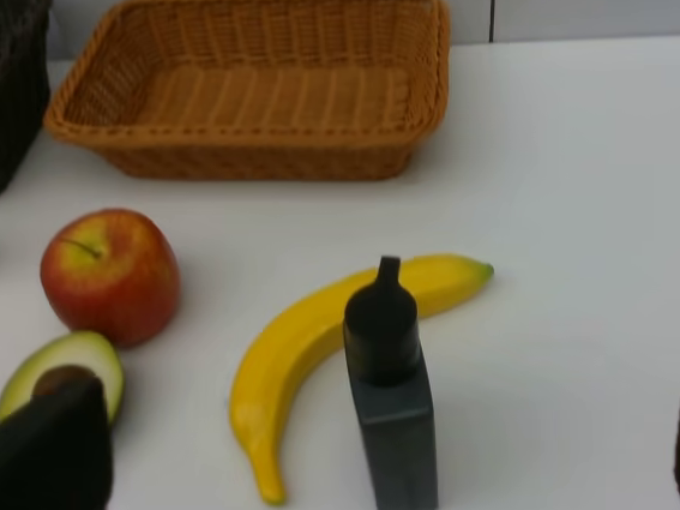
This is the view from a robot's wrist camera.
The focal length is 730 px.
If the gripper moved sideways into the halved avocado at (78, 354), which side of the gripper, left or right, would trail behind the contact, as the camera sees it?
right

To line the halved avocado at (78, 354) up horizontally with the banana at (305, 335) in the image, which way should it not slide, left or right?
left

Suppose a fan blew on the apple at (109, 279) from the side that faces away from the centre of the picture. Which way would it get pushed, right or left?
right

If the apple at (109, 279) and the banana at (305, 335) were packed into a tray keeping their left-to-right order from the photo, which end would the banana at (305, 335) go in, left or right?
right

